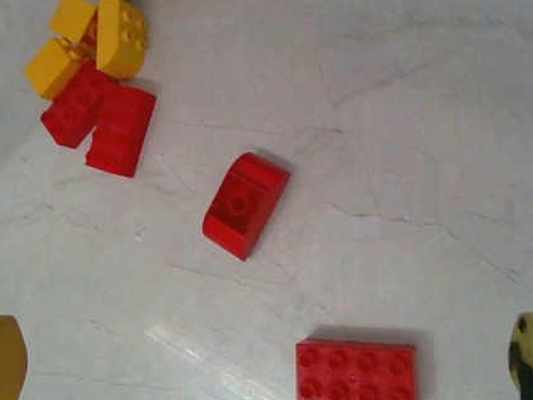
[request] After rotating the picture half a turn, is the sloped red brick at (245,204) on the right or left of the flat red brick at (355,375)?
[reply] right
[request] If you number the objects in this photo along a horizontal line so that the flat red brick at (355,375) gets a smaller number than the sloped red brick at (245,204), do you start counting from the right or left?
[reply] right
